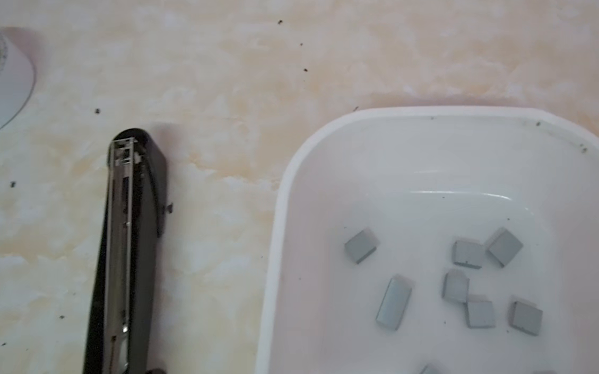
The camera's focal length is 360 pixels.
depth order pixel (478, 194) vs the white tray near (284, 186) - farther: pixel (478, 194)
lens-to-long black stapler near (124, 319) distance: 0.20 metres
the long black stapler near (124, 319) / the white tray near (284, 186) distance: 0.11 metres
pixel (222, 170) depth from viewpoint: 0.26 metres
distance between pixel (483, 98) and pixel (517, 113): 0.09 metres
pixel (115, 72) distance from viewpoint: 0.31 metres
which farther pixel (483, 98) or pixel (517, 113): pixel (483, 98)
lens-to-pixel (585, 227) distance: 0.16 metres
